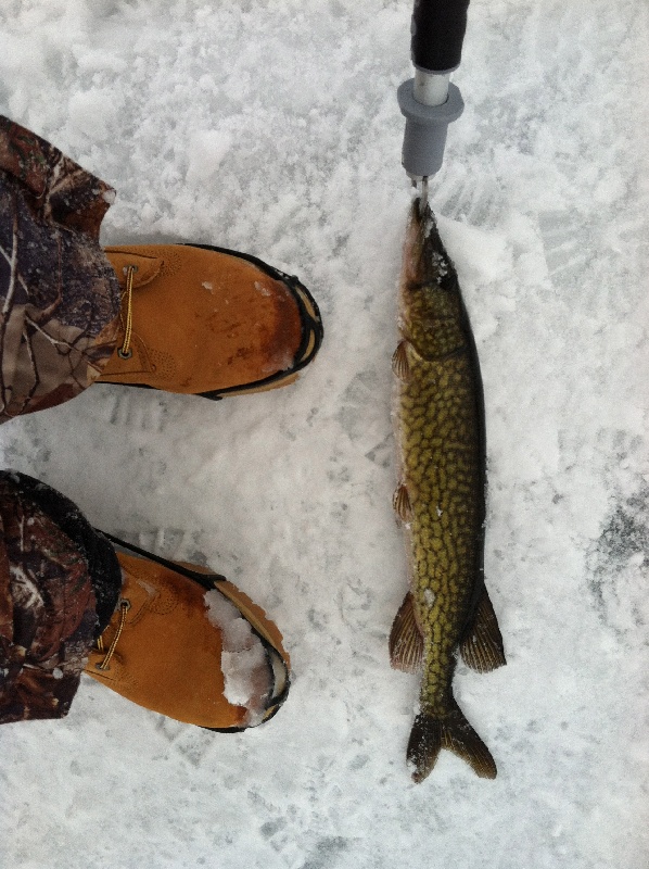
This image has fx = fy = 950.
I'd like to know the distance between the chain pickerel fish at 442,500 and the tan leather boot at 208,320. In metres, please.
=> approx. 0.229 m
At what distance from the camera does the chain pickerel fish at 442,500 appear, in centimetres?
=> approx. 74.6 cm
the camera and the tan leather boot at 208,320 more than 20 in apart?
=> yes
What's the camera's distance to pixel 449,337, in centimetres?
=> approx. 72.9 cm
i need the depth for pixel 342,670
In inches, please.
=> approx. 32.6 in
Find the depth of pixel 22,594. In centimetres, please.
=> approx. 60.8 cm
